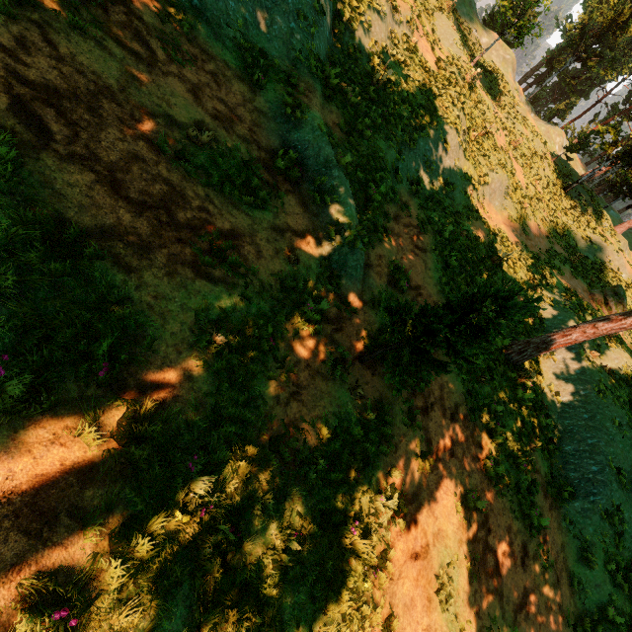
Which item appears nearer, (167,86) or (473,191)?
(167,86)

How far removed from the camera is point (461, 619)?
6.57 meters

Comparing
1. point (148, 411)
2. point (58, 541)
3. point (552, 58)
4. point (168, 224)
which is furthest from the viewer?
point (552, 58)

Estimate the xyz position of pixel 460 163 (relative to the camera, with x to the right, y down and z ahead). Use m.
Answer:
(6.67, -7.04, 14.58)

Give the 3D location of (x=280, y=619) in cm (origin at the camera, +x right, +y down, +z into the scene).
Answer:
(-48, 415, 432)

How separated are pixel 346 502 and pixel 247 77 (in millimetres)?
9625

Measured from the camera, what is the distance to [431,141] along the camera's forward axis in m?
13.1

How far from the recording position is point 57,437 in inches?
127

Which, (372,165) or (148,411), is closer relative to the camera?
(148,411)

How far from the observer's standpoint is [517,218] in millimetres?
18250

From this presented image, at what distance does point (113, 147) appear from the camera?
4703 mm

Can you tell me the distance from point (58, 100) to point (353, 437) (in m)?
7.21

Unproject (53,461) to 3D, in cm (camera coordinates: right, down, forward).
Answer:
(-259, 144, 312)

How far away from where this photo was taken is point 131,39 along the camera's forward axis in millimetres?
5555

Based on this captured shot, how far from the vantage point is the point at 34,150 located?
12.8 feet

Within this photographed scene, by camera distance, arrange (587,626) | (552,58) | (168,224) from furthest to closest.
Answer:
(552,58) → (587,626) → (168,224)

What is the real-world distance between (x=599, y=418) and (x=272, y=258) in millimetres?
13866

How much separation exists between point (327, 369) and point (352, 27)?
481 inches

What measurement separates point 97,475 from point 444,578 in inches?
284

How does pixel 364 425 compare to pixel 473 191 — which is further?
pixel 473 191

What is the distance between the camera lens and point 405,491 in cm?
677

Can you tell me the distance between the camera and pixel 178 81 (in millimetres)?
6023

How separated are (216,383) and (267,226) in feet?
11.4
